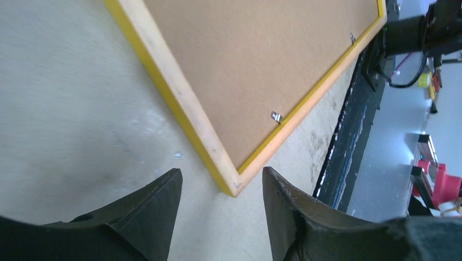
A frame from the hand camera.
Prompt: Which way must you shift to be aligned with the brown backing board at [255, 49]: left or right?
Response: Right.

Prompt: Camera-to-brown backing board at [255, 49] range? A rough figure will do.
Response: 226 mm.

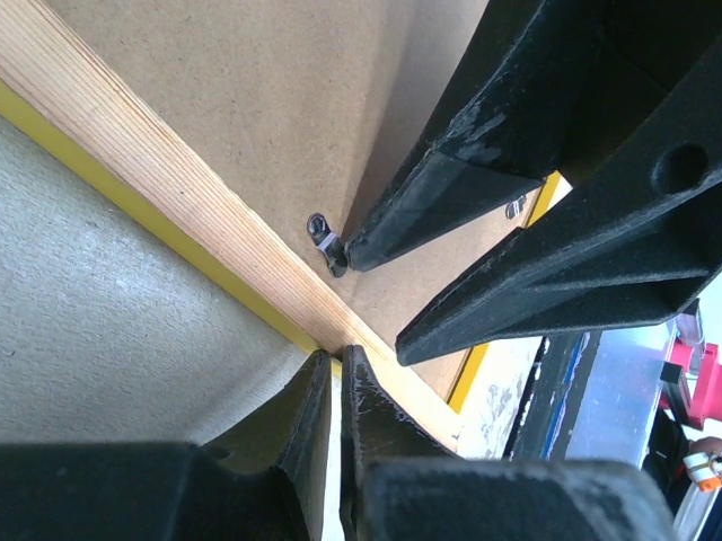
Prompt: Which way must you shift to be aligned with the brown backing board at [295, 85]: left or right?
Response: Left.

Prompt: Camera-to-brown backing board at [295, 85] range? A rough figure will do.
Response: 130 mm.

